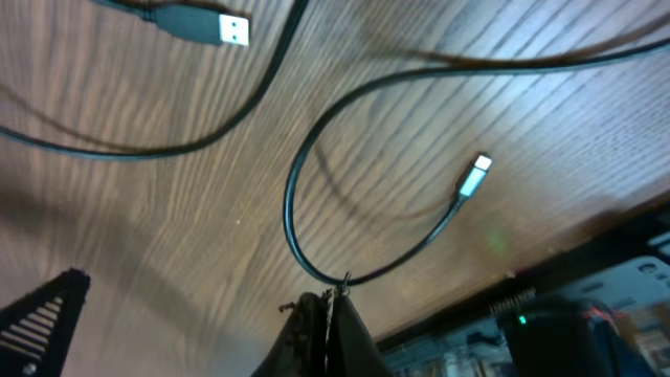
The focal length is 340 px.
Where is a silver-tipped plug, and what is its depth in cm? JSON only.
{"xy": [476, 173], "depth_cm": 20.8}
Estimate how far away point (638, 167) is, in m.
0.202
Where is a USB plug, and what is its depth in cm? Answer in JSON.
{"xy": [225, 28], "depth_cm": 15.2}
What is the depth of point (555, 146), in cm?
19.4
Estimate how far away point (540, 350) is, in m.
0.249
